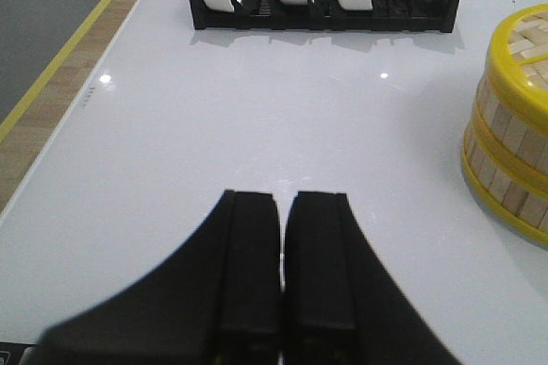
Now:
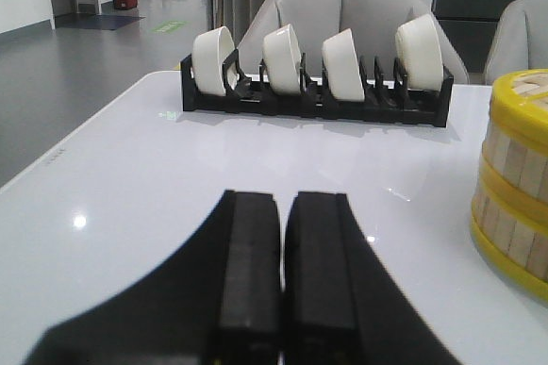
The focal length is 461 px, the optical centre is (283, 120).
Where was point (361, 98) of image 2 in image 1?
[369, 7]
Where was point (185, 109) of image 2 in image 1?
[196, 28]
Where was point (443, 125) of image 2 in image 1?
[450, 31]
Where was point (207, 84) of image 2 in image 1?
[214, 1]
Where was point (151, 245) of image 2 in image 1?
[188, 190]
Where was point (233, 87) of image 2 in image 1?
[240, 0]
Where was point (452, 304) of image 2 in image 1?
[437, 234]
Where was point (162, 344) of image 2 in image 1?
on the gripper
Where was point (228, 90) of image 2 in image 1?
[236, 6]
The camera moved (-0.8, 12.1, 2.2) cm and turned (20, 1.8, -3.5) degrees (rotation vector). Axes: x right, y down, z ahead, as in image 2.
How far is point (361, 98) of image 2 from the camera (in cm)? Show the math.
Match in image 1: (369, 7)
Lens distortion: small
Corrected for the turn = (369, 7) rotated by (-20, -1.8, 3.5) degrees = (354, 175)
Shift in y = 175 - 98 = 77 px
Pixels from centre = 175 - 120 = 55 px
Depth = (focal length * move down - pixels from centre * move ahead) / shift = (461 * 12.1 - 55 * 2.2) / 77 = (5578.1 - 121) / 77 = 5457.1 / 77 = 70.9 cm
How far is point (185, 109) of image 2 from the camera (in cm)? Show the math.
Match in image 1: (196, 28)
Lens distortion: small
Corrected for the turn = (196, 28) rotated by (-20, -1.8, 3.5) degrees = (183, 185)
Shift in y = 185 - 109 = 76 px
Pixels from centre = 185 - 120 = 65 px
Depth = (focal length * move down - pixels from centre * move ahead) / shift = (461 * 12.1 - 65 * 2.2) / 76 = (5578.1 - 143) / 76 = 5435.1 / 76 = 71.5 cm
